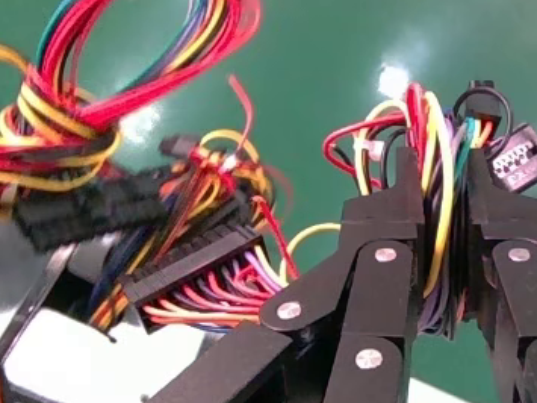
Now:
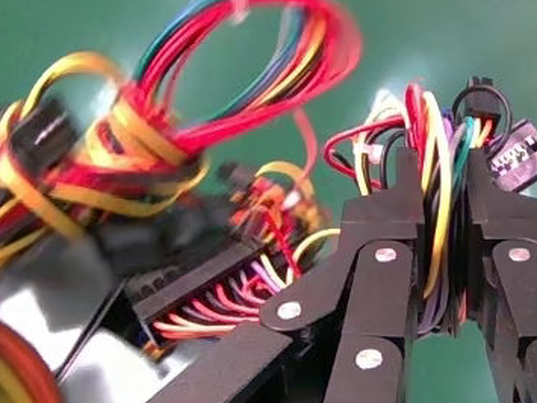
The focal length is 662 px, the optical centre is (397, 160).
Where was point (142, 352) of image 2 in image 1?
[91, 323]
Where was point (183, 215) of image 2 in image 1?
[107, 187]
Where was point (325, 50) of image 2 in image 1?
[231, 11]
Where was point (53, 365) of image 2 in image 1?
out of view
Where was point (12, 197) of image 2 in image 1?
out of view
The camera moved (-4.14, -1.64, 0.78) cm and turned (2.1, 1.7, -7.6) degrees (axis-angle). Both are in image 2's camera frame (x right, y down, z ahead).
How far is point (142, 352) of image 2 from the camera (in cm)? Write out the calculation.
In image 1: (91, 323)
Lens distortion: small
Corrected for the turn = (91, 323) rotated by (-2.1, -1.7, 7.6) degrees = (43, 307)
Disparity in x = 43 - 142 = -99 px
Pixels from centre = 43 - 397 = -354 px
Depth = (focal length * move right - pixels from centre * move ahead) / disparity = (662 * (-4.14) - (-354) * 0.78) / (-99) = (-2740.68 - (-276.12)) / (-99) = -2464.56 / (-99) = 24.9 cm
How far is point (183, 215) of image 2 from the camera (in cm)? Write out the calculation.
In image 1: (107, 187)
Lens distortion: small
Corrected for the turn = (107, 187) rotated by (-2.1, -1.7, 7.6) degrees = (80, 171)
Disparity in x = 80 - 183 = -103 px
Pixels from centre = 80 - 397 = -317 px
Depth = (focal length * move right - pixels from centre * move ahead) / disparity = (662 * (-4.14) - (-317) * 0.78) / (-103) = (-2740.68 - (-247.26)) / (-103) = -2493.42 / (-103) = 24.2 cm
